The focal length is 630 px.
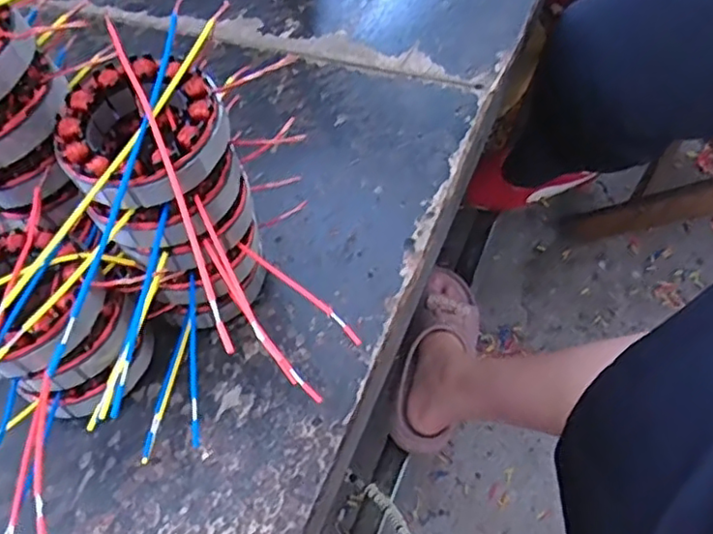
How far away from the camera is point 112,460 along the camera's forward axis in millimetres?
386

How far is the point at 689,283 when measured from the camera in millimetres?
1039

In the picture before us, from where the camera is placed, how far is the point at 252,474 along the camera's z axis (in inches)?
14.63

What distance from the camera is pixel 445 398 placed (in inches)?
28.20

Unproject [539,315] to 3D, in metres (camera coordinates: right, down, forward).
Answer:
(0.297, 0.079, 1.027)

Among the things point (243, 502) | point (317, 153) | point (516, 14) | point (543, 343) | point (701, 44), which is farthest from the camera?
point (543, 343)

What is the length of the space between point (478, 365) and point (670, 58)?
15.41 inches

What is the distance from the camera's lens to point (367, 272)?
453 millimetres

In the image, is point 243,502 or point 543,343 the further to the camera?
point 543,343

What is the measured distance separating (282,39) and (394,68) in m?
0.123

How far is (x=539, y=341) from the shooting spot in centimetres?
100.1

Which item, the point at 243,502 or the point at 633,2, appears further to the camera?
the point at 633,2

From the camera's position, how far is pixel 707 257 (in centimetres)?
106.2

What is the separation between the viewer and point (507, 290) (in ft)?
3.473

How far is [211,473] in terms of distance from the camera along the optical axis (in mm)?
375

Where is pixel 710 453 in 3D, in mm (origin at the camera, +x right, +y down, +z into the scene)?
(240, 126, 429)

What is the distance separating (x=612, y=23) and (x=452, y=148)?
0.870ft

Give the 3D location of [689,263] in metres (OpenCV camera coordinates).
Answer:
(0.553, -0.006, 1.055)

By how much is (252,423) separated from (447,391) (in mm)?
375

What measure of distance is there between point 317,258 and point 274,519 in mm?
188

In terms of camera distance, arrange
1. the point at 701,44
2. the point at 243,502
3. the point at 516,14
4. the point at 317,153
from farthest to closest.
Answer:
the point at 701,44 → the point at 516,14 → the point at 317,153 → the point at 243,502

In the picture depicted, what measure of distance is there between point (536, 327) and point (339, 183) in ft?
2.016

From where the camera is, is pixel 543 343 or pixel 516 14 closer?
pixel 516 14
